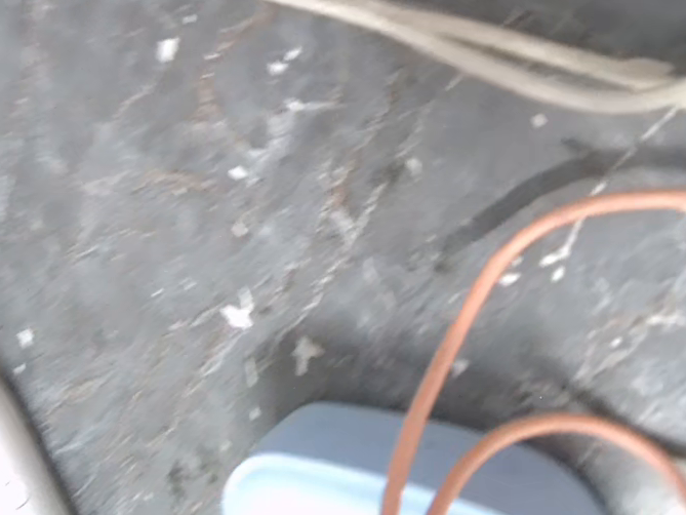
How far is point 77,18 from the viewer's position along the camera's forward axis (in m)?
0.201

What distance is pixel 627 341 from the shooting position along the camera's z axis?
15.2 cm

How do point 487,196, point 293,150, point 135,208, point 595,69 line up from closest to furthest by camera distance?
point 595,69, point 487,196, point 293,150, point 135,208

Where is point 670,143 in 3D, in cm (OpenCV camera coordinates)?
(6.3, -2.1, 13.5)

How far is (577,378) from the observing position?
16.0cm

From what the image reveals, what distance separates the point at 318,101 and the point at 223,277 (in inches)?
2.45

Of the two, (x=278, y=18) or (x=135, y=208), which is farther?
(x=135, y=208)

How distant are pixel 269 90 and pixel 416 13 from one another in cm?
4.8

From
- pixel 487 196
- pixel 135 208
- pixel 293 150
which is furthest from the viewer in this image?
pixel 135 208

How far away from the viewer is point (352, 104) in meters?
0.166

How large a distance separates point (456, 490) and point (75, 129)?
0.511 ft

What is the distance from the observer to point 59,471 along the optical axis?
11.08 inches

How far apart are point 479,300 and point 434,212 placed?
0.88 inches

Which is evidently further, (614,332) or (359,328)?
(359,328)

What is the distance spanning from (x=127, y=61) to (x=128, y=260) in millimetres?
61

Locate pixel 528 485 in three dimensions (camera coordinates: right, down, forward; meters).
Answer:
(0.040, 0.046, 0.156)

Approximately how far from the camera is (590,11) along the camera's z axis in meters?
0.133

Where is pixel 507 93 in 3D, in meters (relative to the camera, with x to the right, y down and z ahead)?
(0.035, -0.033, 0.147)

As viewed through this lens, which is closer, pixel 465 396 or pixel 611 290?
pixel 611 290

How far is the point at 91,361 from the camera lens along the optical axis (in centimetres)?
24.9

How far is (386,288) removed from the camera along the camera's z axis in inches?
6.98

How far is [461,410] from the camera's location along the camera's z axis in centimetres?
17.7

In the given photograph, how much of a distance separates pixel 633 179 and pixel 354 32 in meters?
0.068
